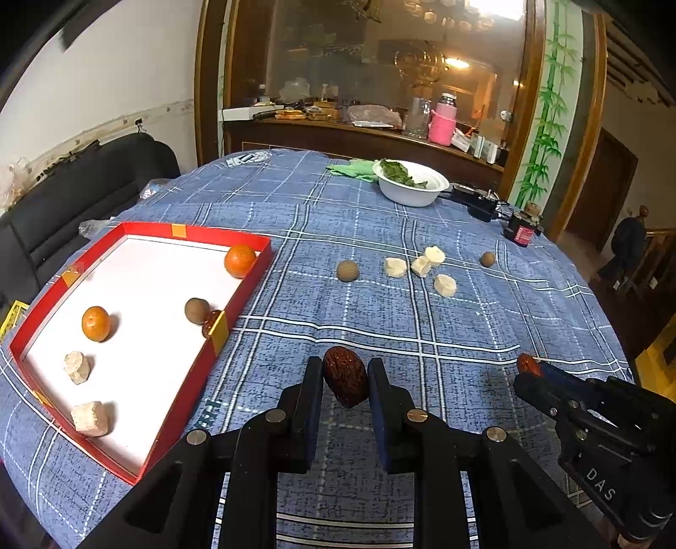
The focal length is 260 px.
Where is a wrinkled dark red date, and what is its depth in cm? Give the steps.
Pixel: (343, 368)
Edges: (328, 385), (363, 364)
Apparent span = sqrt((363 - 328)^2 + (385 - 364)^2) = 41 px
Physical span ≈ 1.8 cm
Depth = focal length * physical span / apparent span = 260 * 1.8 / 41 = 11.4 cm
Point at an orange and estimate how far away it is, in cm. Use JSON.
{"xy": [240, 258], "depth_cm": 23.8}
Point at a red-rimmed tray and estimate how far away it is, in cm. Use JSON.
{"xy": [148, 374], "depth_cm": 16.1}
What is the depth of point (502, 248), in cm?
34.8
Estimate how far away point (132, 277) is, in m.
0.235
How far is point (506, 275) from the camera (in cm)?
32.6
